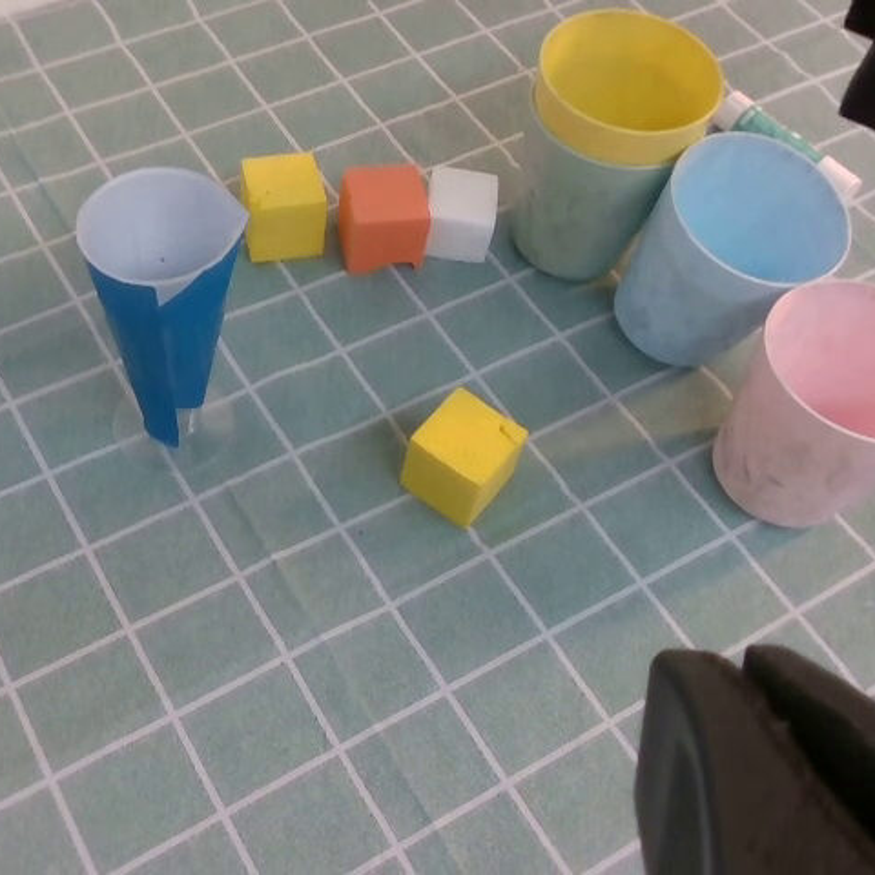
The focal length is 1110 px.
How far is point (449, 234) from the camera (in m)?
0.527
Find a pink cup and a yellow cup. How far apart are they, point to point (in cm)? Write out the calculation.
Pink cup: at (806, 436), depth ≈ 42.6 cm
Yellow cup: at (627, 92), depth ≈ 51.0 cm
Gap in the image plane ≈ 16.4 cm
Depth gap = 51.0 − 42.6 = 8.4 cm
Distance = √(gap in the image plane² + depth gap²) = √(16.4² + 8.4²) = 18.4 cm
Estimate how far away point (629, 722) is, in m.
0.427
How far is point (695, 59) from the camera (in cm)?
47.9
